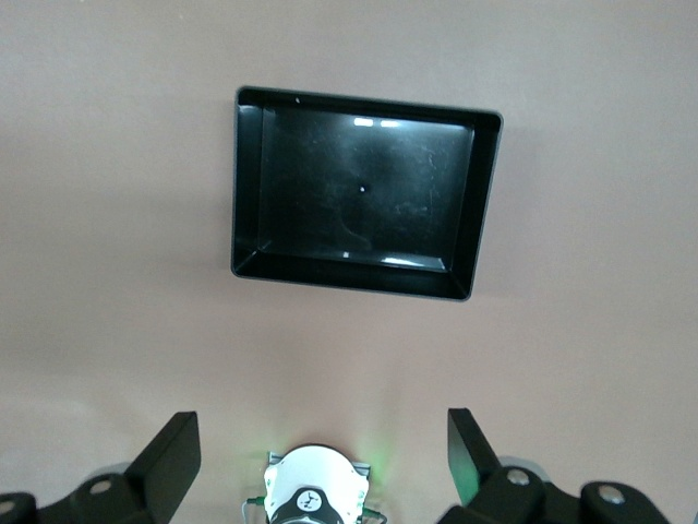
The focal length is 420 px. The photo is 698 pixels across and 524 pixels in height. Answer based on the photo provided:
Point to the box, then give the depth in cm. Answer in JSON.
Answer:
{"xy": [360, 207], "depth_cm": 63.1}

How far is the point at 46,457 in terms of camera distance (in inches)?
31.52

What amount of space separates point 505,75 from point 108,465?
0.954m

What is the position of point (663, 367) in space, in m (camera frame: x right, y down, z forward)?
(0.497, 0.165, 0.666)

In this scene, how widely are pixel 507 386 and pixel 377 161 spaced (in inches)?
16.67

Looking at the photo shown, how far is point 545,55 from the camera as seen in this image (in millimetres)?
556

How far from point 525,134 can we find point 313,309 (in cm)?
40.7

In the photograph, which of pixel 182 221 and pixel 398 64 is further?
pixel 182 221

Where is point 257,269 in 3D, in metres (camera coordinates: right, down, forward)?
(-0.130, 0.007, 0.586)

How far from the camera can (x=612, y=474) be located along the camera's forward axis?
0.727 m

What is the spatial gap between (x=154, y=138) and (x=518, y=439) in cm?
76.3

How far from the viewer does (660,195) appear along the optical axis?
0.595 meters

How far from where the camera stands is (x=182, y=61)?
1.931 ft

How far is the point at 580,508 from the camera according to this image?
3.84 inches

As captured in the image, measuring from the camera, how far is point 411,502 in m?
0.773

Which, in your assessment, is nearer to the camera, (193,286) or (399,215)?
(399,215)

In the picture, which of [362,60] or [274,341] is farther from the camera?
[274,341]

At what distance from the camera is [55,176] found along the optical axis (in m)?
0.644
